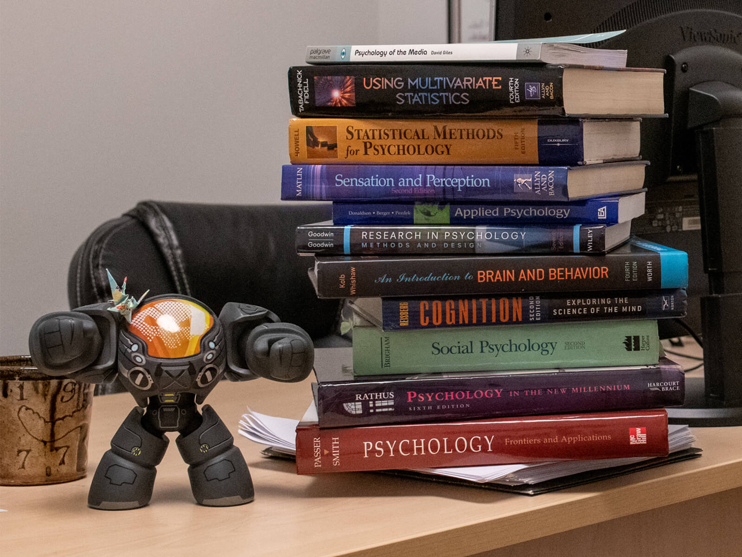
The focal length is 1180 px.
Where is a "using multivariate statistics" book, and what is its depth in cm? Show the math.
Position in the image: (473, 91)
Opposite edges: (289, 91), (662, 91)
Span in the image = 662 - 289 = 373 px
True span ≈ 28.4 cm
Distance from the camera = focal length × true span / span in the image = 1180 × 28.4 / 373 = 89.8 cm
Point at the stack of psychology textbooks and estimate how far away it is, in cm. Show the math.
Position in the image: (483, 262)
Opposite edges: (418, 45), (540, 461)
Span in the image = √((540 - 418)² + (461 - 45)²) = 434 px
True span ≈ 32.7 cm
Distance from the camera = focal length × true span / span in the image = 1180 × 32.7 / 434 = 88.9 cm
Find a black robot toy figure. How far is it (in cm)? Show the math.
Position in the image: (169, 385)
Opposite edges: (31, 353), (303, 378)
Span in the image = √((303 - 31)² + (378 - 353)²) = 273 px
True span ≈ 18.2 cm
Distance from the camera = focal length × true span / span in the image = 1180 × 18.2 / 273 = 78.7 cm
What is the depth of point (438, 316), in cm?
88.1
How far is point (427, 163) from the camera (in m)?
0.905
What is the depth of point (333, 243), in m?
0.897
